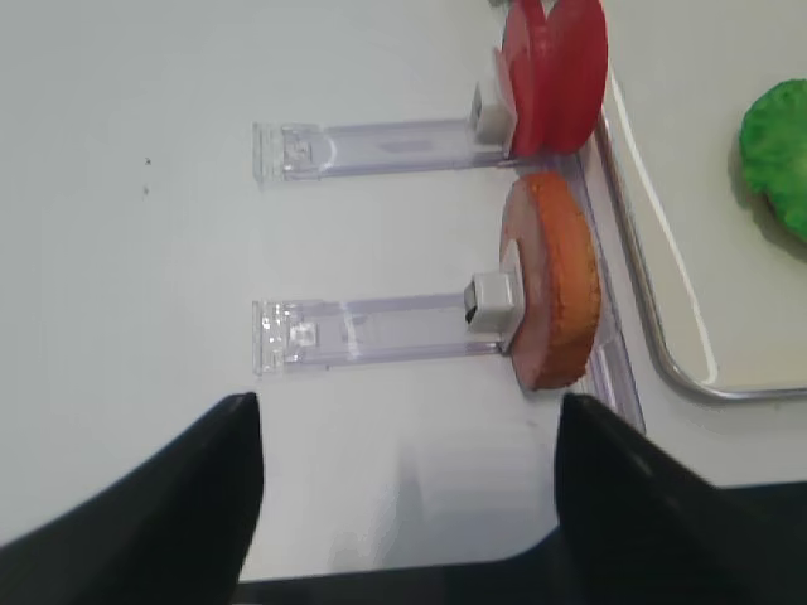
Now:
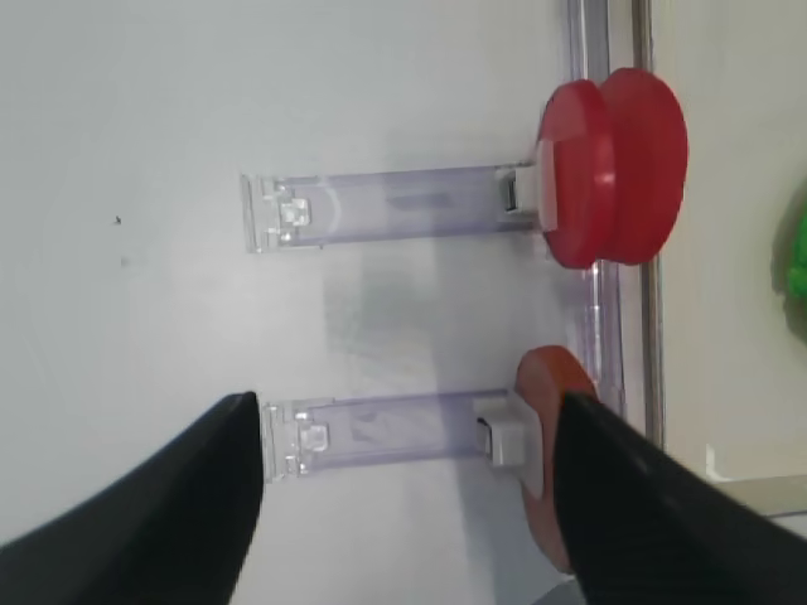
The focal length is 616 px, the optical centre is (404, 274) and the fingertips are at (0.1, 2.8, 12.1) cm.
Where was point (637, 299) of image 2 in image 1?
[609, 214]
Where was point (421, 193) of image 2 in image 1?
[407, 140]
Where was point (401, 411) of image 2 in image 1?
[391, 314]
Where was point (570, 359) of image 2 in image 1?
[547, 179]
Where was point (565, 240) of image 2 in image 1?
[523, 130]
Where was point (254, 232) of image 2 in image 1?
[260, 165]
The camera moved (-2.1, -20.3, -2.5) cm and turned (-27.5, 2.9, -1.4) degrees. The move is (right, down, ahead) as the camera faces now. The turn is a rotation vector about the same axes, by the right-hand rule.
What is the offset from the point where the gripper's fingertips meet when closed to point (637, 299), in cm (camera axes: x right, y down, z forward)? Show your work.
Match in image 1: (609, 214)
Lens distortion: small
Corrected for the turn = (609, 214) rotated by (27.5, -2.9, 1.4) degrees = (614, -117)
Parallax in y = -117 - 299 = -416 px
Pixels from centre = -117 - 274 = -391 px
Depth = (focal length * move down - pixels from centre * move ahead) / parallax = (616 * (-20.3) - (-391) * (-2.5)) / (-416) = (-12504.8 - 977.5) / (-416) = -13482.3 / (-416) = 32.4 cm
Right of the camera = (x - centre x) * depth / focal length = (637 - 404) * 32.4 / 616 = 12.3 cm
Down from the camera = (y - centre y) * depth / focal length = (299 - 274) * 32.4 / 616 = 1.3 cm
Offset = (right, down, depth) - fingertips = (12.3, 1.3, 32.4) - (0.1, 2.8, 12.1) = (12.2, -1.5, 20.3) cm
Would closing now pinch that exact spot? no
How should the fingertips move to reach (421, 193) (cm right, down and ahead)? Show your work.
Match in image 1: (407, 140)
Lens distortion: small
Corrected for the turn = (407, 140) rotated by (27.5, -2.9, 1.4) degrees = (380, -239)
Parallax in y = -239 - 193 = -432 px
Pixels from centre = -239 - 274 = -513 px
Depth = (focal length * move down - pixels from centre * move ahead) / parallax = (616 * (-20.3) - (-513) * (-2.5)) / (-432) = (-12504.8 - 1282.5) / (-432) = -13787.3 / (-432) = 31.9 cm
Right of the camera = (x - centre x) * depth / focal length = (421 - 404) * 31.9 / 616 = 0.9 cm
Down from the camera = (y - centre y) * depth / focal length = (193 - 274) * 31.9 / 616 = -4.2 cm
Offset = (right, down, depth) - fingertips = (0.9, -4.2, 31.9) - (0.1, 2.8, 12.1) = (0.8, -7.0, 19.8) cm
Would closing now pinch that exact spot? no
